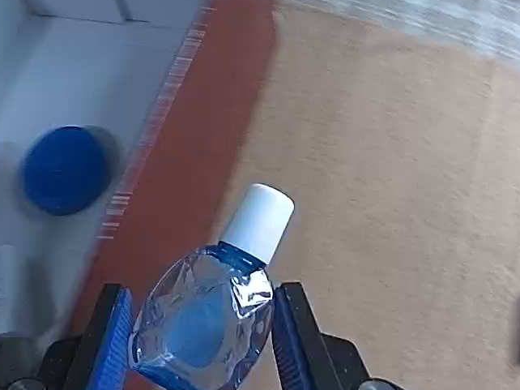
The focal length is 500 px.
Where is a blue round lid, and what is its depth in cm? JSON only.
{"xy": [65, 170], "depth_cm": 26.2}
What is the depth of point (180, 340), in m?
0.113
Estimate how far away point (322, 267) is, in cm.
22.8
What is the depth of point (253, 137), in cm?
26.5
